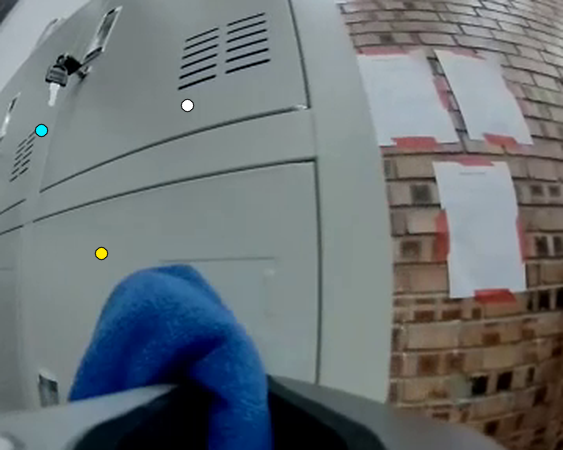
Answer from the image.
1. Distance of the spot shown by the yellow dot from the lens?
13 centimeters.
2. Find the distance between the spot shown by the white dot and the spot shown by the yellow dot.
12 centimeters.
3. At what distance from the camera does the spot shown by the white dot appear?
14 centimeters.
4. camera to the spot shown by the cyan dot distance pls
19 centimeters.
